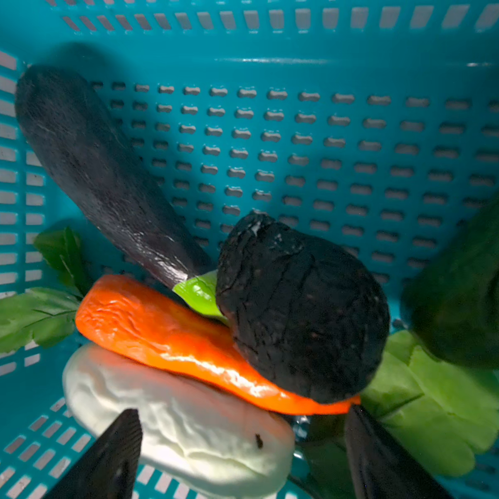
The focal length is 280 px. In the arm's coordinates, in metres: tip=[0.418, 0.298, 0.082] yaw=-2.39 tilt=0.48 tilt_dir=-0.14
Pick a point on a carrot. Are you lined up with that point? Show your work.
Carrot: pixel (128, 317)
Spot straight below the gripper: (260, 372)
Gap right in the image ~ -0.062 m
Gap up in the image ~ 0.021 m
Image right, in the arm's axes = (cos(yaw), sin(yaw)) = (cos(-2.39), sin(-2.39)) = (-0.731, -0.683)
Image up, in the arm's axes = (-sin(yaw), cos(yaw)) = (0.683, -0.731)
Move = gap right * image right + gap up * image up = -0.062 * (-0.731, -0.683) + 0.021 * (0.683, -0.731) = (0.060, 0.027) m
Target = tip + move = (0.418, 0.298) + (0.060, 0.027) = (0.478, 0.325) m
Length of the move = sqrt(0.060**2 + 0.027**2) = 0.066 m
Lined up (within 0.02 m)? 0.066 >= 0.02, so no
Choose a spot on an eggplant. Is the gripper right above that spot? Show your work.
Eggplant: pixel (84, 151)
Spot straight below the gripper: (260, 372)
Gap right in the image ~ -0.078 m
Gap up in the image ~ 0.094 m
Image right, in the arm's axes = (cos(yaw), sin(yaw)) = (cos(-2.39), sin(-2.39)) = (-0.731, -0.683)
Image up, in the arm's axes = (-sin(yaw), cos(yaw)) = (0.683, -0.731)
Move = gap right * image right + gap up * image up = -0.078 * (-0.731, -0.683) + 0.094 * (0.683, -0.731) = (0.121, -0.015) m
Target = tip + move = (0.418, 0.298) + (0.121, -0.015) = (0.539, 0.283) m
Length of the move = sqrt(0.121**2 + (-0.015)**2) = 0.122 m
Lined up (within 0.02 m)? 0.122 >= 0.02, so no
